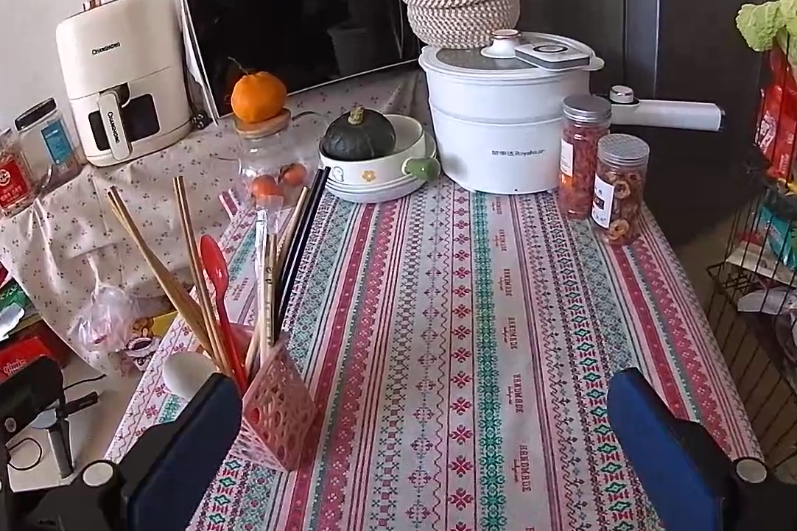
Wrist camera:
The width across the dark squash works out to 9.4 centimetres.
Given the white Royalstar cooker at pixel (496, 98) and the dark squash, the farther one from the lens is the dark squash.
